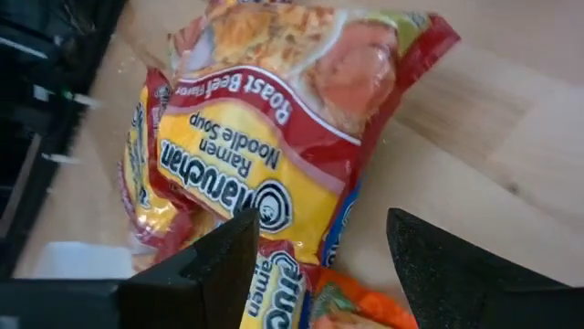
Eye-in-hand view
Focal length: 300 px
Q1. If the hand keeps moving straight where it points, how far until the fingertips are level with the packet at (297, 73)?
A1. 4.7 cm or so.

Q2. What vertical offset, in the gripper frame, lies between the packet at (297, 73) and the gripper's approach axis?
A2. 5.0 cm up.

Q3. Sideways move to line up with the packet at (297, 73), please.
A3. 0.9 cm left, more or less.

